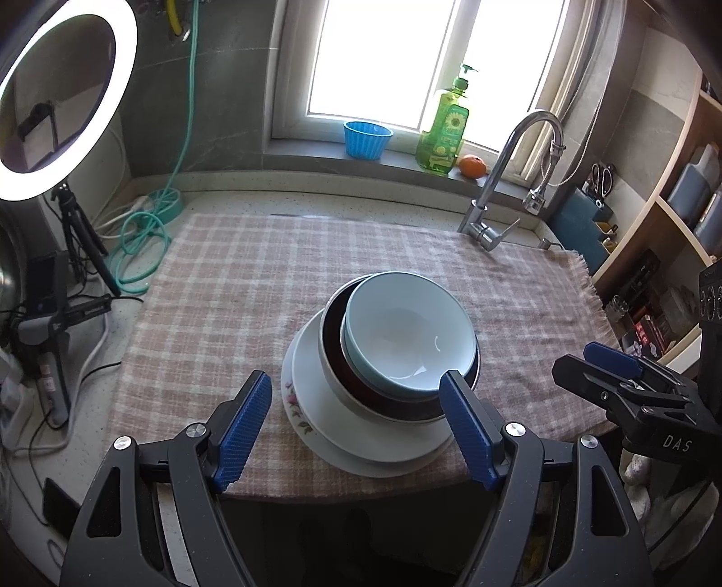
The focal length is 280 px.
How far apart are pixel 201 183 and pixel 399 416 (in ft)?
2.04

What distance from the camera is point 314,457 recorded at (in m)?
0.24

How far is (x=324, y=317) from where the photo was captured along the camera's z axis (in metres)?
0.22

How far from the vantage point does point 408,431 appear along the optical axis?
224 millimetres

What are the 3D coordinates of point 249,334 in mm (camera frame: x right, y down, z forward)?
(-129, 41, 317)

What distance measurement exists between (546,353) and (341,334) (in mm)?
386

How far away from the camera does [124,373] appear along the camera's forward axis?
23.8 centimetres

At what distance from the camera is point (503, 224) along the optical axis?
0.69m

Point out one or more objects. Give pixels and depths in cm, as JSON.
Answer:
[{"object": "dark bowl", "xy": [333, 334], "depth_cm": 20.8}, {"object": "checked cloth", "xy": [252, 289], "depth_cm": 35.6}, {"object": "pale blue bowl", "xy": [405, 329], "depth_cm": 24.3}]

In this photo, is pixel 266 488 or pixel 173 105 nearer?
pixel 266 488

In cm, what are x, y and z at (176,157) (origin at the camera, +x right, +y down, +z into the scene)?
(-40.8, -32.4, 47.3)

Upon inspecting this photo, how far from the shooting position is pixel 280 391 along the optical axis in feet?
0.92

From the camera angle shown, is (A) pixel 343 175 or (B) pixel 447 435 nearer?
(B) pixel 447 435

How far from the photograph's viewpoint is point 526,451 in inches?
2.45

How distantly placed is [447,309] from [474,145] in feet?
2.31

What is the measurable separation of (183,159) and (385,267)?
515mm

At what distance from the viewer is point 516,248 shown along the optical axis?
1.851 feet

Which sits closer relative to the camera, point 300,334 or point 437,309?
point 437,309
